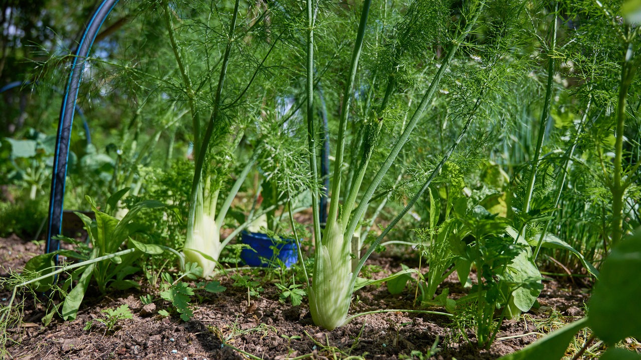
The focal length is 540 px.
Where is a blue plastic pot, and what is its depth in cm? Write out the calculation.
Location: (267, 250)
Endpoints: (242, 249), (297, 254)
Size in pixels = √((297 − 242)² + (254 − 249)²) = 55 px
Real size ≈ 10.3 cm
Distance = focal length × real size ÷ size in pixels = 540 × 10.3 ÷ 55 = 101.1 cm
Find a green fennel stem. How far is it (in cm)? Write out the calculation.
Location: (543, 122)
Endpoints: (524, 236), (556, 5)
Size in pixels = √((556 − 524)² + (236 − 5)²) = 233 px
Real size ≈ 30.0 cm
Distance = focal length × real size ÷ size in pixels = 540 × 30.0 ÷ 233 = 69.5 cm
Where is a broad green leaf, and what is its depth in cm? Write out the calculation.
Location: (565, 246)
Endpoints: (539, 234), (598, 270)
Size in pixels = √((598 − 539)² + (270 − 234)²) = 69 px
Real size ≈ 9.6 cm
Distance = focal length × real size ÷ size in pixels = 540 × 9.6 ÷ 69 = 75.1 cm
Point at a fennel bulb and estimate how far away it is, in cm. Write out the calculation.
Location: (331, 280)
Endpoints: (328, 329), (336, 221)
Size in pixels = √((336 − 328)² + (329 − 221)²) = 108 px
Real size ≈ 14.3 cm
Distance = focal length × real size ÷ size in pixels = 540 × 14.3 ÷ 108 = 71.5 cm
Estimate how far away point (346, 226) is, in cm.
73.8
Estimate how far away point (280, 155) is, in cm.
72.0
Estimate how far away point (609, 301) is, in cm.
50.2
